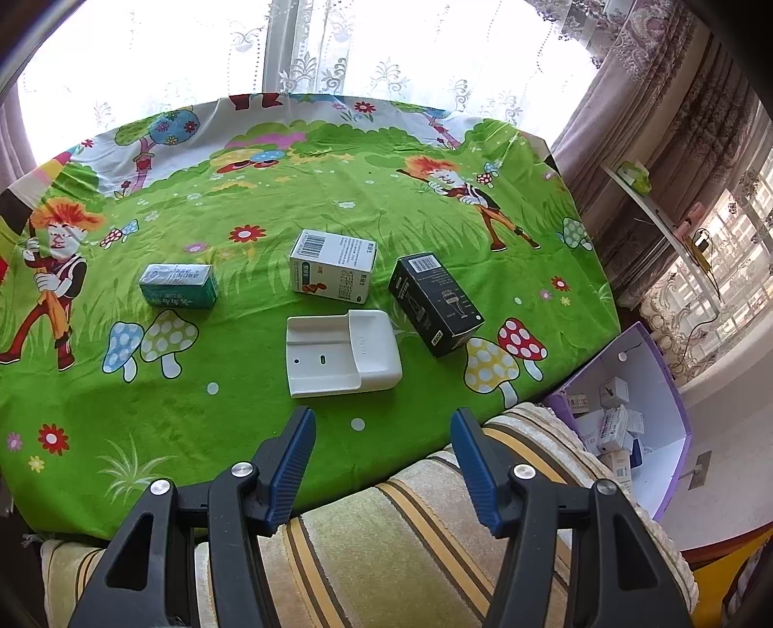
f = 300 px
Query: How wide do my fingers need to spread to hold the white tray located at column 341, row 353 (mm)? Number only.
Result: 85
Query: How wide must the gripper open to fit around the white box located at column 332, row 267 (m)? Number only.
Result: 0.066
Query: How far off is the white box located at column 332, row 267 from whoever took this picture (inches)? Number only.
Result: 8.9
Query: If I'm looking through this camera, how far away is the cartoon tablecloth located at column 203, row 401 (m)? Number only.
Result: 0.186
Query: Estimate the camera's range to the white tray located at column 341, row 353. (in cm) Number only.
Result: 23.2
